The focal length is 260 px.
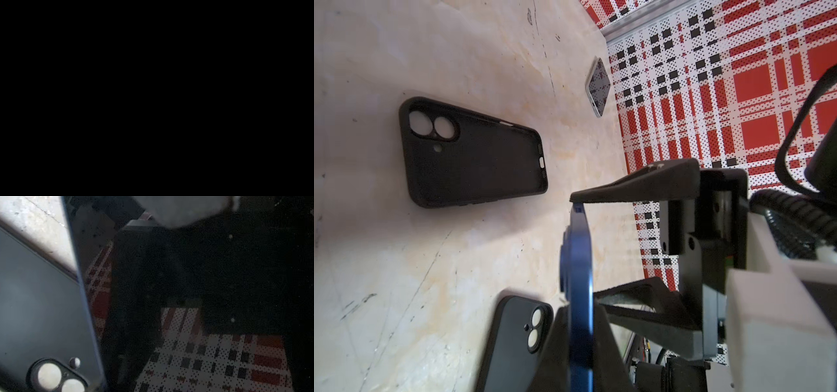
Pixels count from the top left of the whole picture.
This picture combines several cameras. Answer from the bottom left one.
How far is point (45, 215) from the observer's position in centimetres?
18.1

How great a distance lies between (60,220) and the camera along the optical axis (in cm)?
18.1

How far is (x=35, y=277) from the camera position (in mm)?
184

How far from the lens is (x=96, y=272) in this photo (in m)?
0.074

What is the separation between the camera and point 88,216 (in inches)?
2.60

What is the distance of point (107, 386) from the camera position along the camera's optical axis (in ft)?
0.297

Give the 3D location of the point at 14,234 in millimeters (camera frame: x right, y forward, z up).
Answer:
(-88, 184, 37)

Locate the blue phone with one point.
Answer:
(235, 283)

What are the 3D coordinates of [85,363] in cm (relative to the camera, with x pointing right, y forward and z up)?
(-4.3, 19.0, -4.0)

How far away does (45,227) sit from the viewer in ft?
0.599

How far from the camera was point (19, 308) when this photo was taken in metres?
0.188
